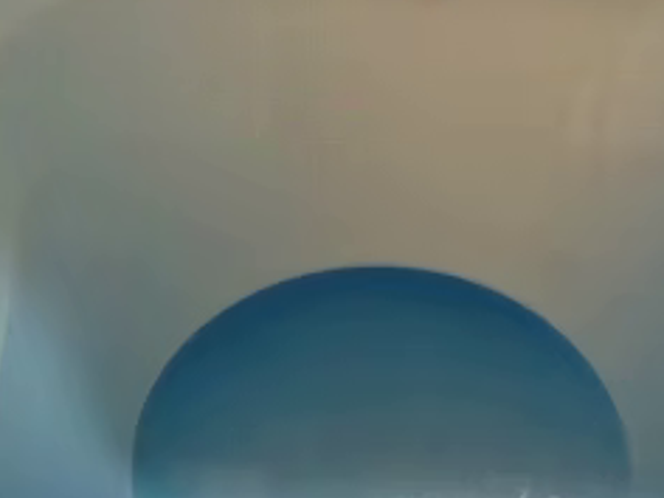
> Any idea how far the point at [136, 220] is from the point at [322, 153] in cm?
1.6 cm
> How far back from the lens is the point at [136, 220] in cm?
7.2 cm
> What's the depth to the point at [322, 153] in cm?
7.0 cm
> Tell me the distance between the camera and the point at [234, 254]. (in cm)
7.3 cm
> What's the range from the camera to the point at [353, 474] in cm?
7.9 cm
